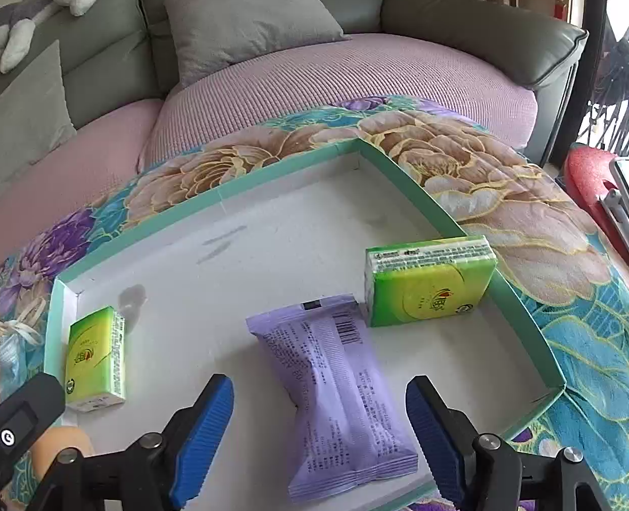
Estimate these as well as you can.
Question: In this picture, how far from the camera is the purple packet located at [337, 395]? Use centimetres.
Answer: The camera is 12.4 centimetres from the purple packet located at [337, 395].

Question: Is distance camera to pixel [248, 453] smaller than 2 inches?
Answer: no

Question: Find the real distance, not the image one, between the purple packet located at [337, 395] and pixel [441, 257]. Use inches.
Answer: Somewhere around 3.0 inches.

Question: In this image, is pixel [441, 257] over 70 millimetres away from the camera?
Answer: yes

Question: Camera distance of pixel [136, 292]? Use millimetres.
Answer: Roughly 208 millimetres.

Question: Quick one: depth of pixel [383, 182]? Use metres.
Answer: 0.229 metres, roughly.

